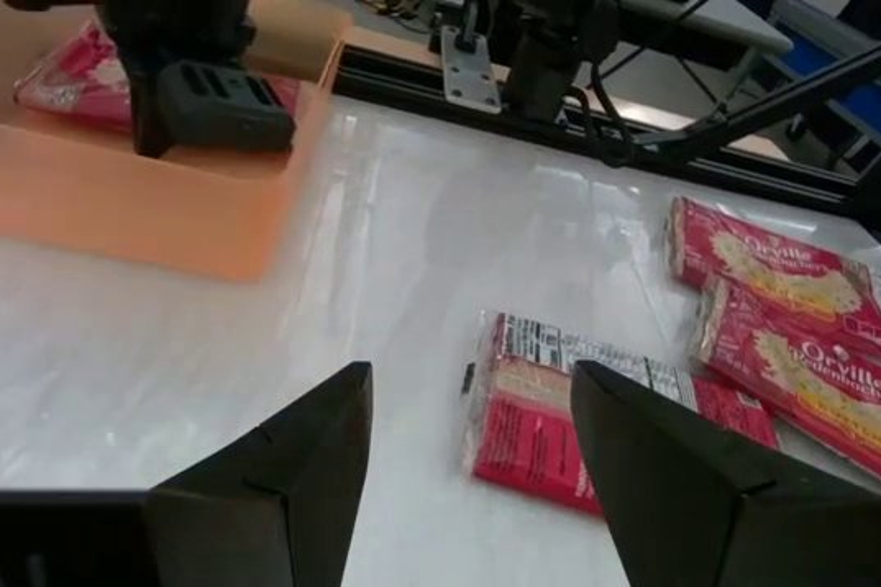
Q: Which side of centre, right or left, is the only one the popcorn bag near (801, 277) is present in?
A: right
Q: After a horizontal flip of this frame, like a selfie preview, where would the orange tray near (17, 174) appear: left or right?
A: right
